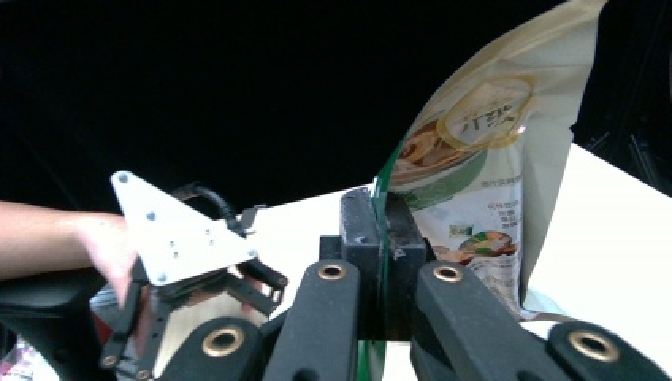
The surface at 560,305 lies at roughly 0.320 meters from the camera.
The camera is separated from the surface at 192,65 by 0.830 meters.
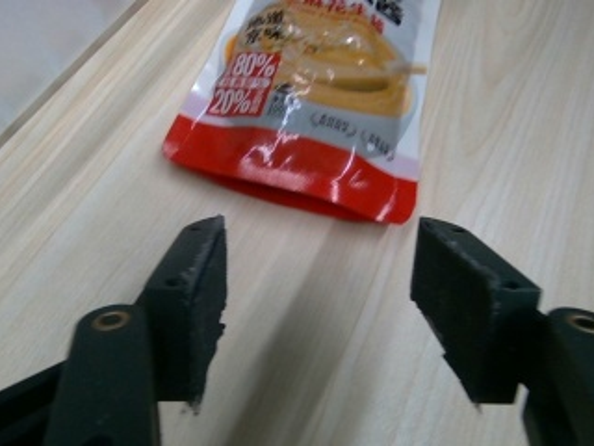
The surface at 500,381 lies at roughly 0.074 meters from the camera.
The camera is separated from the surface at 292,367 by 0.126 meters.
